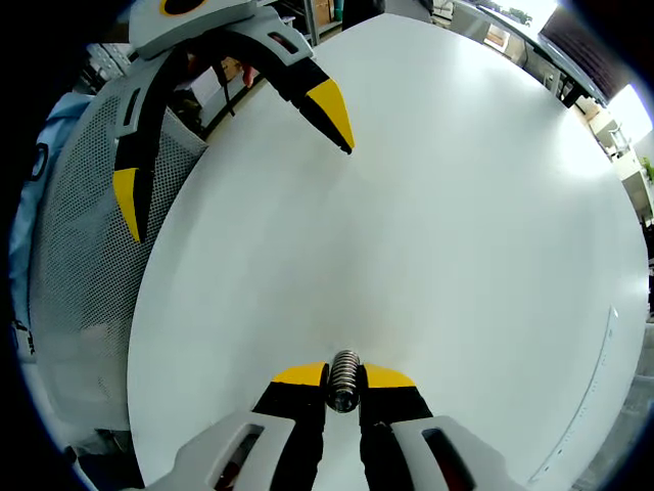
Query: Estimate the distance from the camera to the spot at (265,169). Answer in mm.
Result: 158 mm
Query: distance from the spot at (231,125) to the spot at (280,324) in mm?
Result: 196 mm
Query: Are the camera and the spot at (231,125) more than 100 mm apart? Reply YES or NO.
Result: YES
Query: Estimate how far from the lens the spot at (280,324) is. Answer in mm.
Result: 138 mm
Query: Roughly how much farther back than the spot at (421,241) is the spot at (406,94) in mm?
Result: 25 mm
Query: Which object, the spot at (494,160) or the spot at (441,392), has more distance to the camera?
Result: The spot at (494,160)
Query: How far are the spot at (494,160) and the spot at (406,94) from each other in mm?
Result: 110 mm
